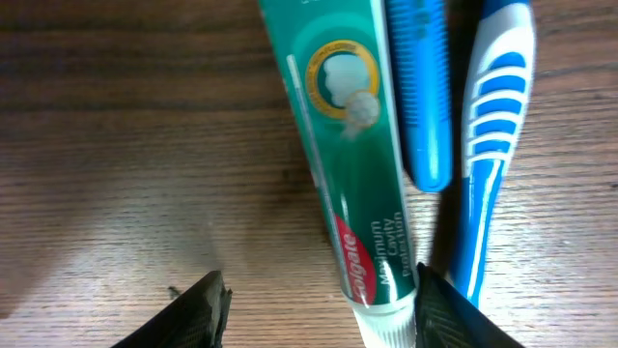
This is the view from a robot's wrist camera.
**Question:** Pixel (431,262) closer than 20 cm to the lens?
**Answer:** Yep.

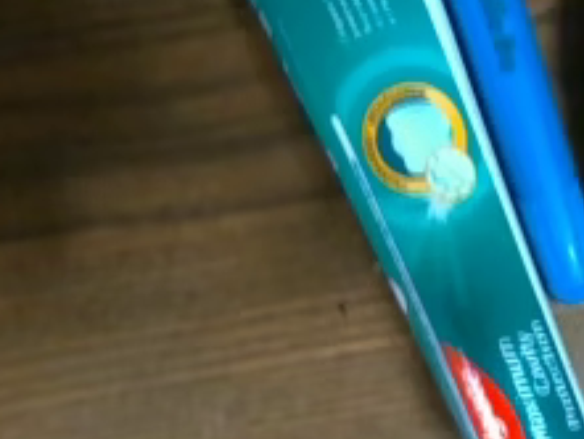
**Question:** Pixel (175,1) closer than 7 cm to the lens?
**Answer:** Nope.

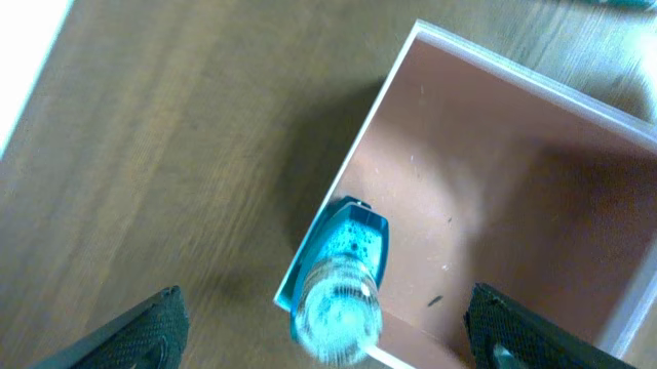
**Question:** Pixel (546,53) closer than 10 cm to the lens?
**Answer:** Nope.

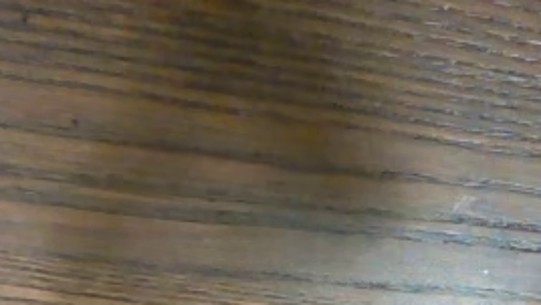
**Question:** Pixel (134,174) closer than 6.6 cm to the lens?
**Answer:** Nope.

